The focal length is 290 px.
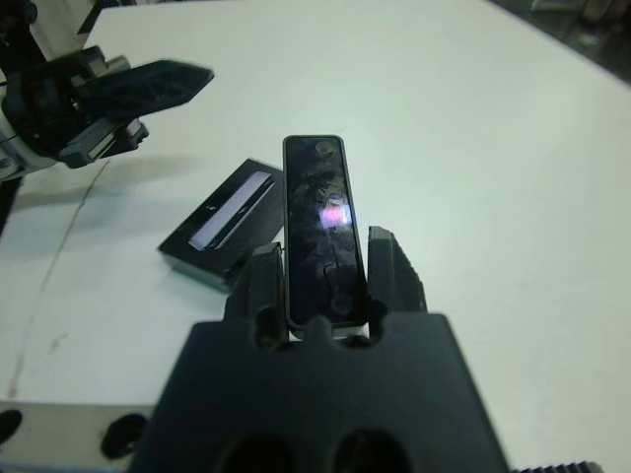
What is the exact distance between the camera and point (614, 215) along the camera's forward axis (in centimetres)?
26.6

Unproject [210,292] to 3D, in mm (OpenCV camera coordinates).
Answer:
(-83, 28, 209)

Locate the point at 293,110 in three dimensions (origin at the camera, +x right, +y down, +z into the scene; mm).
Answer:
(-39, -169, 349)

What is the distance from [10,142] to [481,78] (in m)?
0.518

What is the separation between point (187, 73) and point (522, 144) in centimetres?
33.8

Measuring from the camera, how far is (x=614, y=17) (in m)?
2.516

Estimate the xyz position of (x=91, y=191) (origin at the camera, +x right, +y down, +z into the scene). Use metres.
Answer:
(-0.213, -0.056, 0.263)

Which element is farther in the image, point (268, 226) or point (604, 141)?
point (604, 141)

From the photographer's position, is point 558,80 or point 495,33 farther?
point 495,33

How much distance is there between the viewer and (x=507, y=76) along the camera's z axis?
0.419 metres

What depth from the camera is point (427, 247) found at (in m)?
0.239

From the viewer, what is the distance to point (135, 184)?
0.269 m

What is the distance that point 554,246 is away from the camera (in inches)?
9.59

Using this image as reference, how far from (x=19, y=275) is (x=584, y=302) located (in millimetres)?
419

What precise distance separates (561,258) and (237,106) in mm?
367

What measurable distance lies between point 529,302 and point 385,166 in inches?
6.82

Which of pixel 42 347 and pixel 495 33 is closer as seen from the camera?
pixel 42 347

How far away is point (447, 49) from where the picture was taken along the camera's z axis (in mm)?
465

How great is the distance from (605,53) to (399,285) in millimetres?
3427

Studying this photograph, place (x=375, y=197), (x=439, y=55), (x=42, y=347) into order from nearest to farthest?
(x=42, y=347) < (x=375, y=197) < (x=439, y=55)

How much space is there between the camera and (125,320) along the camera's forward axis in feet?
0.640

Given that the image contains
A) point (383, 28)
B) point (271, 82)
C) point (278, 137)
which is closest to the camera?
point (278, 137)

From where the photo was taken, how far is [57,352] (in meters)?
0.181
